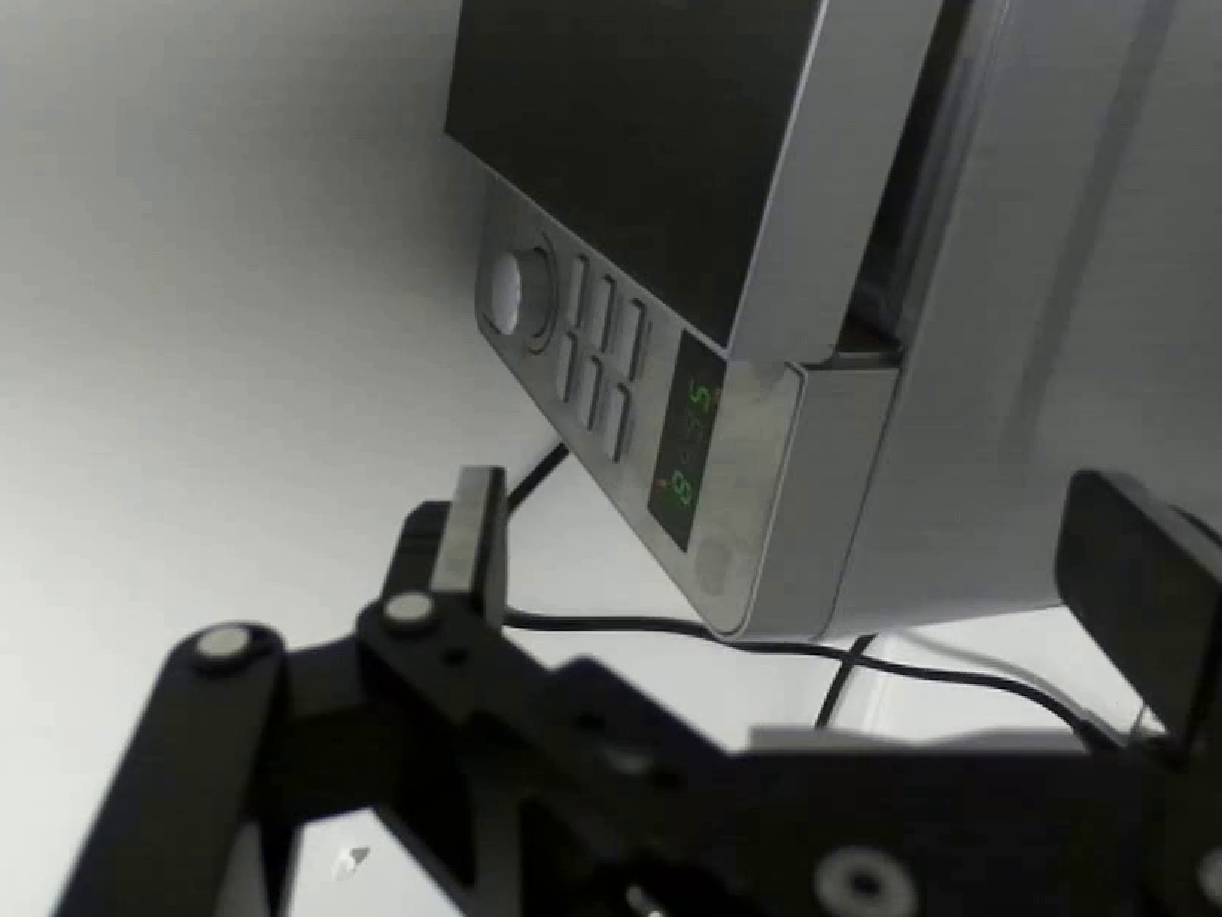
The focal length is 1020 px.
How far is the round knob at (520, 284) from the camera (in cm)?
36.0
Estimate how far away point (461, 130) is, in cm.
39.2
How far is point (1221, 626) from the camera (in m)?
0.12
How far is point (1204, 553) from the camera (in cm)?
12.8
